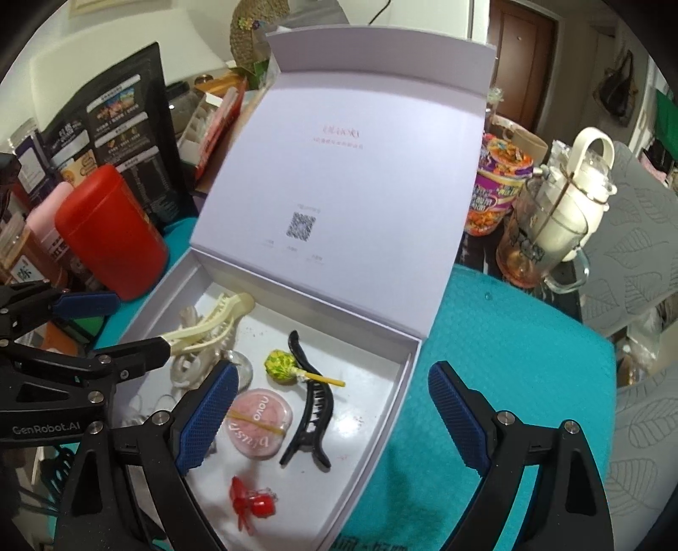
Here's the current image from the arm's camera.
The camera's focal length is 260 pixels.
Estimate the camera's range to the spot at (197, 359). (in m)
0.180 m
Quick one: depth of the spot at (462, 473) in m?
0.152 m
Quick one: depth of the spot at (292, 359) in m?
0.195 m
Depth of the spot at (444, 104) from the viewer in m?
0.167 m
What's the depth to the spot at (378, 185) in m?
0.177 m
